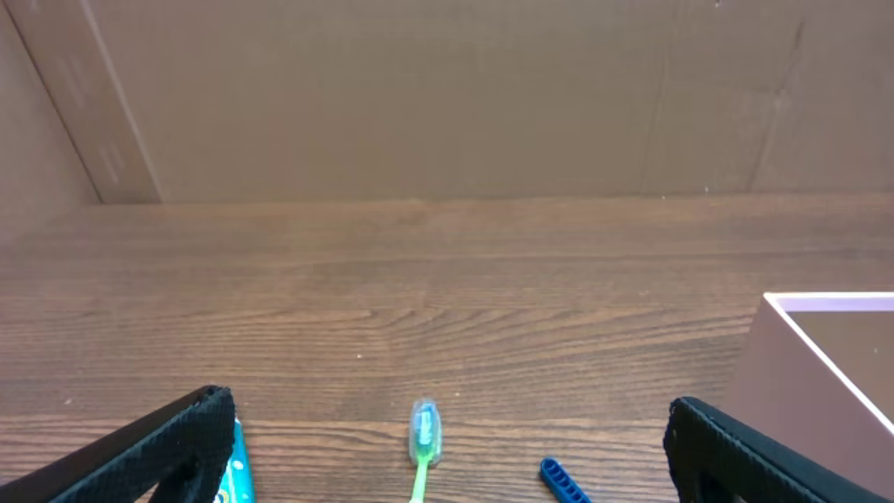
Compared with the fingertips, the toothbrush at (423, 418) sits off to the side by 1.4 cm to the left.
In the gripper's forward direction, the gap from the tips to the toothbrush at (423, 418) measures 13.1 cm.
